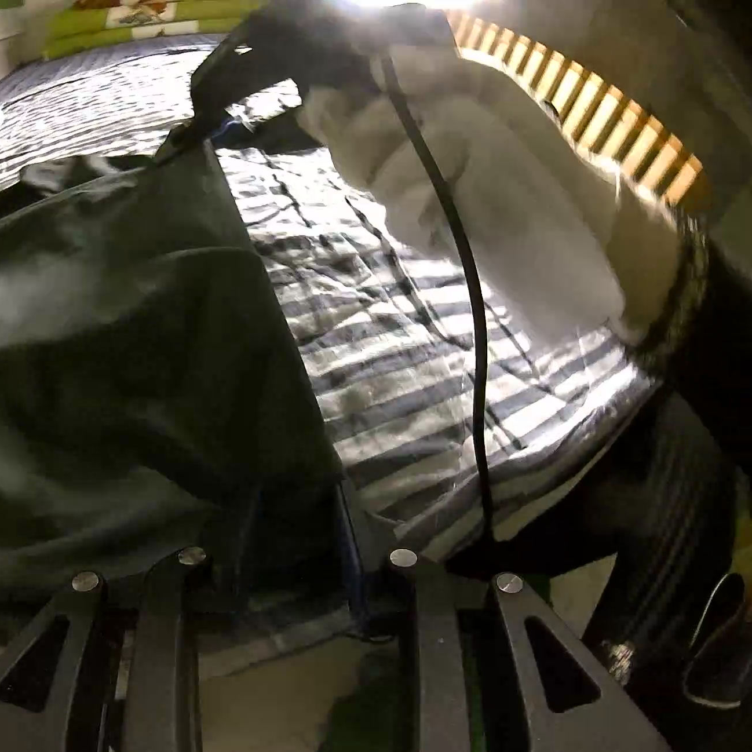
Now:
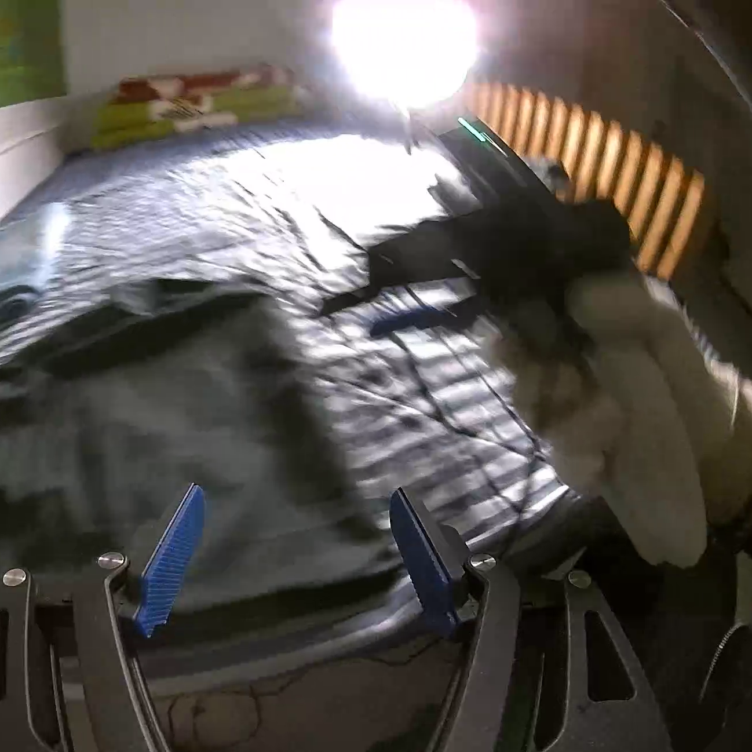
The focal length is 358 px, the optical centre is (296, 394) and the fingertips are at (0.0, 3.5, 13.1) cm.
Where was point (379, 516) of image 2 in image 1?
[340, 446]
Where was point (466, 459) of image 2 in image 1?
[458, 375]
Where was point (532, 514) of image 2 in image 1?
[531, 452]
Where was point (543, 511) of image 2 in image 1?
[547, 450]
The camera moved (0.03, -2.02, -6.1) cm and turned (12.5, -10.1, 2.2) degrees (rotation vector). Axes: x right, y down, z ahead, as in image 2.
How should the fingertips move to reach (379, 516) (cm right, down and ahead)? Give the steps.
Same point in image 1: (340, 446)
Lens distortion: too large to triangulate
Estimated depth ≈ 18.9 cm
Right of the camera ≈ 4.7 cm
Down from the camera ≈ 6.9 cm
From the fingertips = (right, down, depth) - fingertips = (4.7, 6.9, 18.9) - (0.0, 3.5, 13.1) = (4.7, 3.4, 5.8) cm
Would the fingertips close on that exact spot? no
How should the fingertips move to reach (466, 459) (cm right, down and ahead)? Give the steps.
Same point in image 1: (458, 375)
Lens distortion: too large to triangulate
Estimated depth ≈ 21.2 cm
Right of the camera ≈ 11.1 cm
Down from the camera ≈ 4.2 cm
From the fingertips = (right, down, depth) - fingertips = (11.1, 4.2, 21.2) - (0.0, 3.5, 13.1) = (11.1, 0.7, 8.1) cm
Would the fingertips close on that exact spot? no
